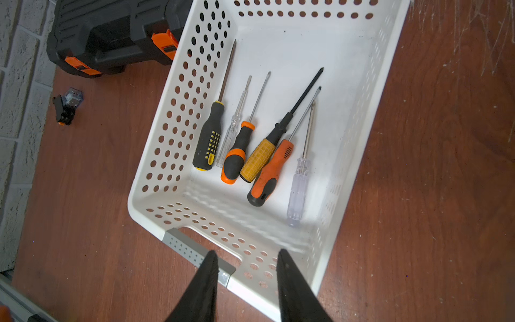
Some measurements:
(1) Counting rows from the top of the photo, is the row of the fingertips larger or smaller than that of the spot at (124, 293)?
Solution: Smaller
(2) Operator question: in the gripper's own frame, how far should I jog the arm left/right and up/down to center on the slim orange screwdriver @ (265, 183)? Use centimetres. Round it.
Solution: 2 centimeters right / 3 centimeters down
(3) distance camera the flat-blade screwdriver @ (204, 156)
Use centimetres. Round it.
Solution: About 24 centimeters
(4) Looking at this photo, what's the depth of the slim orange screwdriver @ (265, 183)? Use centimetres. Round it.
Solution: About 21 centimeters
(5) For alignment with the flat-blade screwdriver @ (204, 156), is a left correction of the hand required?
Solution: Yes
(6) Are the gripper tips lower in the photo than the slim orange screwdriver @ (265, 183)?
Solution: Yes
